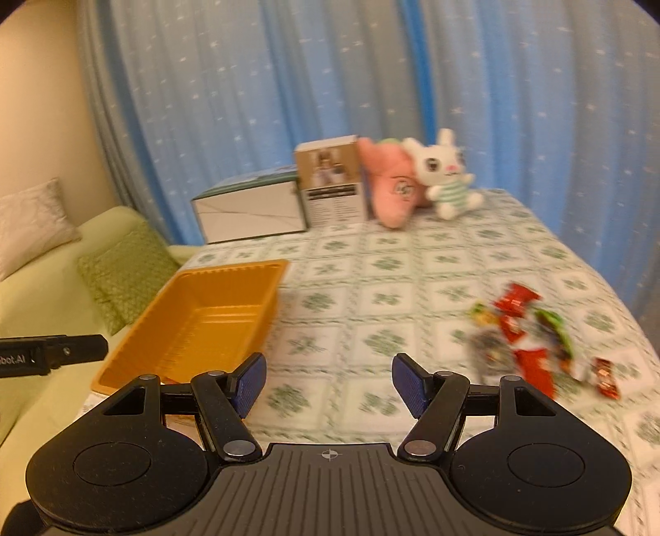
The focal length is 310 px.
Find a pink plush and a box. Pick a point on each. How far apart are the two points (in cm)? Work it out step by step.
Pink plush: at (397, 192), depth ≈ 61.4 cm
Box: at (328, 164), depth ≈ 61.3 cm
Difference in the image plane ≈ 15.4 cm
Depth difference = 61.4 - 61.3 = 0.1 cm
Straight-line distance = √(difference in the image plane² + depth difference²) = √(15.4² + 0.1²) = 15.4 cm
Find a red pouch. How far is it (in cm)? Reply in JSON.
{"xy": [512, 304], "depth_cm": 33.8}
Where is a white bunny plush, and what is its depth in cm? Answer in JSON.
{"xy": [438, 164], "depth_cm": 55.6}
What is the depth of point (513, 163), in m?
0.712
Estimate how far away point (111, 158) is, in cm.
122.9
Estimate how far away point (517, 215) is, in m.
0.570
